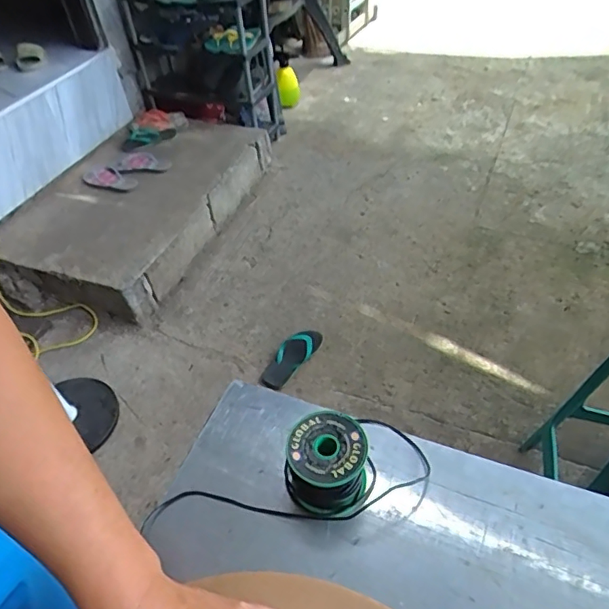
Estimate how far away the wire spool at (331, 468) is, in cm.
46.6
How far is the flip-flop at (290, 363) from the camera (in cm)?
152.9
